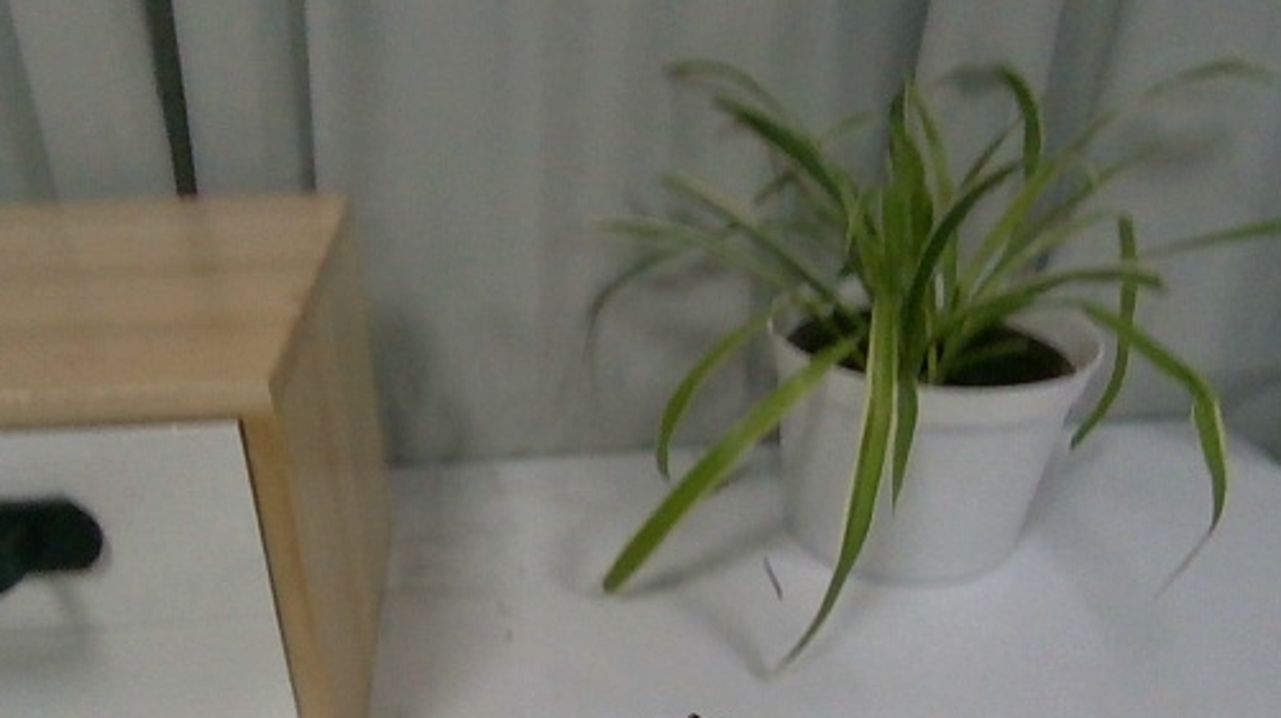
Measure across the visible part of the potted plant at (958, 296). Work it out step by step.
True size ≈ 29.4 cm
Endpoints: (958, 74), (960, 577)
Size in pixels = √((960 - 958)² + (577 - 74)²) = 503 px
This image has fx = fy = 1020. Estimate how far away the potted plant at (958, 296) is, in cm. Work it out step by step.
Distance from the camera = focal length × true size / size in pixels = 1020 × 29.4 / 503 = 59.6 cm
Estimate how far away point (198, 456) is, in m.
0.33
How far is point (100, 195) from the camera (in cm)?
57.8
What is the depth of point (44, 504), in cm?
33.5
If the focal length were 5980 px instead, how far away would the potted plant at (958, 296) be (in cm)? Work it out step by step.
Distance from the camera = focal length × true size / size in pixels = 5980 × 29.4 / 503 = 349.5 cm
